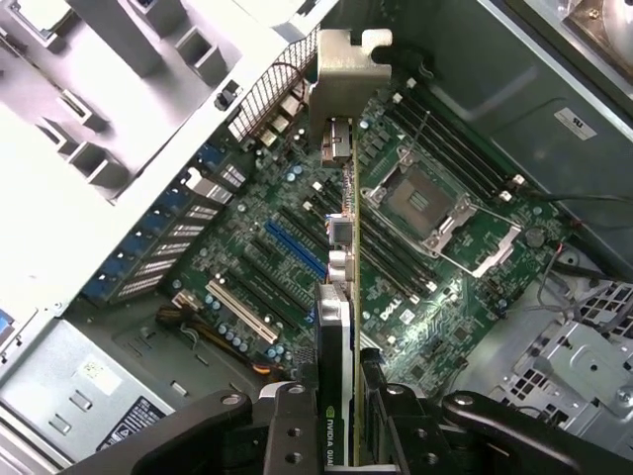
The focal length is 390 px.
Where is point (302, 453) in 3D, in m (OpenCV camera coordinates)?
(-0.003, 0.042, 0.077)

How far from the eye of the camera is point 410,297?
0.374 m

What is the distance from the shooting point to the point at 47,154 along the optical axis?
404 mm

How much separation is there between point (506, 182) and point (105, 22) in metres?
0.379

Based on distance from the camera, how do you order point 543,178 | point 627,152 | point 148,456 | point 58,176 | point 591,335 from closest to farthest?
1. point 148,456
2. point 627,152
3. point 591,335
4. point 543,178
5. point 58,176

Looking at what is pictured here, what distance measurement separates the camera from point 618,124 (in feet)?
0.809

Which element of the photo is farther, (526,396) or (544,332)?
(544,332)

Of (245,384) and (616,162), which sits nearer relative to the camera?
(616,162)

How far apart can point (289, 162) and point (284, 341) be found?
0.179 meters

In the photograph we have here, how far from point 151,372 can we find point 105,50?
0.333 metres

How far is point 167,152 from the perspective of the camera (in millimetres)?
239

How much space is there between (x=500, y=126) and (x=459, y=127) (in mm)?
44

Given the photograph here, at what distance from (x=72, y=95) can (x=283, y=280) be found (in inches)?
10.71

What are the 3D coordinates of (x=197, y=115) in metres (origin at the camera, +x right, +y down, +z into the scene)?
(-0.073, -0.078, 0.239)

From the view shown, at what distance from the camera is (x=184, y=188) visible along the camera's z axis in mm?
277

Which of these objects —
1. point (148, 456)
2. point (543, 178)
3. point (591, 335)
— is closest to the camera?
point (148, 456)

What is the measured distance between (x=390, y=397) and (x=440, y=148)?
33.1cm

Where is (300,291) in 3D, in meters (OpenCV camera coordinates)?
(-0.015, 0.049, 0.391)

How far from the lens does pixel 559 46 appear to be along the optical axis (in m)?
0.243

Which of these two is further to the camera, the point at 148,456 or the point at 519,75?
the point at 519,75

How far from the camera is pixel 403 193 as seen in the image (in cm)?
39.0

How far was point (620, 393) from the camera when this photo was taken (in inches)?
12.72

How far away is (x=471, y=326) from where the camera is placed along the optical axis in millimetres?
396
